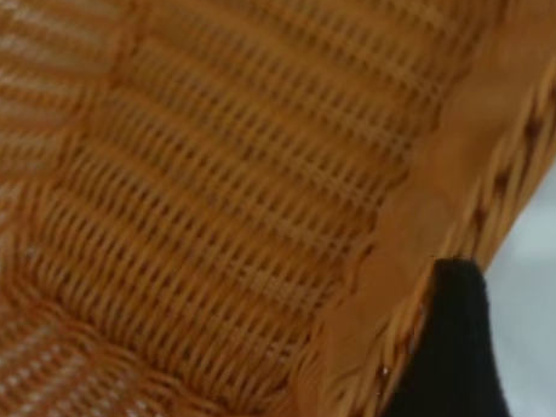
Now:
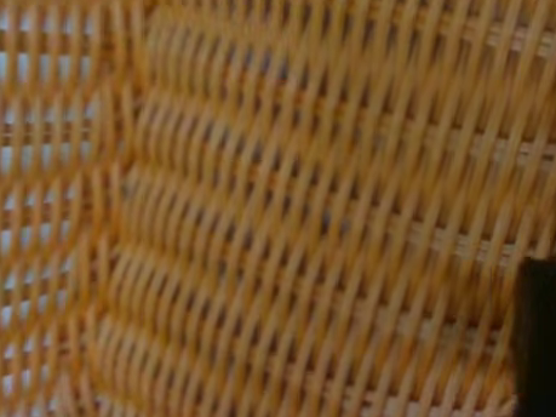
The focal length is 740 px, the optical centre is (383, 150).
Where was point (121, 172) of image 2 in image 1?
[108, 90]
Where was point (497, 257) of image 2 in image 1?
[349, 196]
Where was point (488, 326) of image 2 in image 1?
[333, 237]
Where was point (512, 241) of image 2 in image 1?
[361, 188]
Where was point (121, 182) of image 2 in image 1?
[105, 96]
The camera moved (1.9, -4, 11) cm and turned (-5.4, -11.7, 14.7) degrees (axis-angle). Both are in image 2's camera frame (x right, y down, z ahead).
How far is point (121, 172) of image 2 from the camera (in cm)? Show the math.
Same point in image 1: (108, 90)
Lens distortion: small
With the camera's turn undone = (108, 90) rotated by (5.4, 11.7, -14.7) degrees = (253, 75)
Disparity in x = 253 - 121 = 132 px
Pixels from centre = 253 - 383 = -130 px
Depth = (focal length * move right - pixels from centre * move ahead) / disparity = (740 * 1.9 - (-130) * 11) / 132 = (1406 - (-1430)) / 132 = 2836 / 132 = 21.5 cm
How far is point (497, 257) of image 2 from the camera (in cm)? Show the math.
Same point in image 1: (349, 196)
Lens distortion: small
With the camera's turn undone = (349, 196) rotated by (5.4, 11.7, -14.7) degrees = (504, 115)
Disparity in y = 115 - 257 = -142 px
Pixels from centre = 115 - 150 = -35 px
Depth = (focal length * move down - pixels from centre * move ahead) / disparity = (740 * (-4) - (-35) * 11) / (-142) = (-2960 - (-385)) / (-142) = -2575 / (-142) = 18.1 cm
